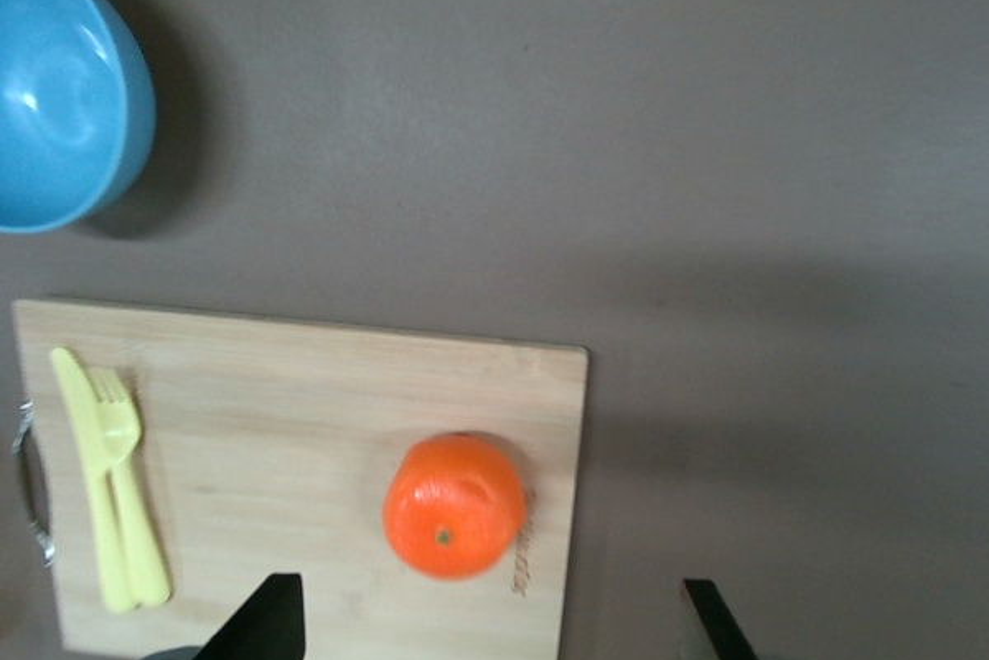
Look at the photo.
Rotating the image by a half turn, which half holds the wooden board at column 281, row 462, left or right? right
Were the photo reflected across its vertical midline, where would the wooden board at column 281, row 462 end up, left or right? right
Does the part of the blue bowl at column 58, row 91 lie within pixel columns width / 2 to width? no
